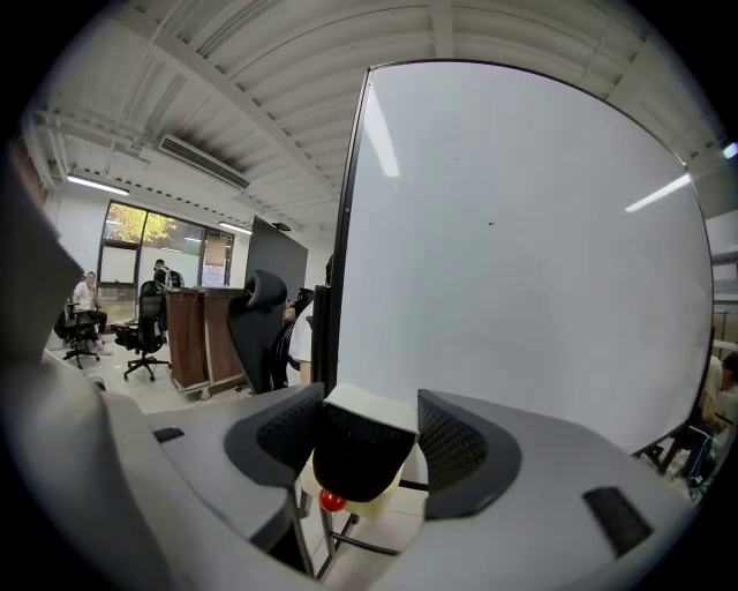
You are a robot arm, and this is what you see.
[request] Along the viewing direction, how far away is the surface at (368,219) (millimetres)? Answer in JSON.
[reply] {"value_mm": 240}
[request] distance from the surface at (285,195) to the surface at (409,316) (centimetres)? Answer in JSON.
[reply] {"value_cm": 381.0}
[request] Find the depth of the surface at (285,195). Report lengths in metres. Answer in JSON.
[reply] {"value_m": 2.975}
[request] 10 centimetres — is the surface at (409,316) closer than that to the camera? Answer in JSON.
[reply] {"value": false}
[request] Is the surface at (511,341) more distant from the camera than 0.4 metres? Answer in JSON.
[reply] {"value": false}
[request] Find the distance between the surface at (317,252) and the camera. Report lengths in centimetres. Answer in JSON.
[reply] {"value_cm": 385.9}
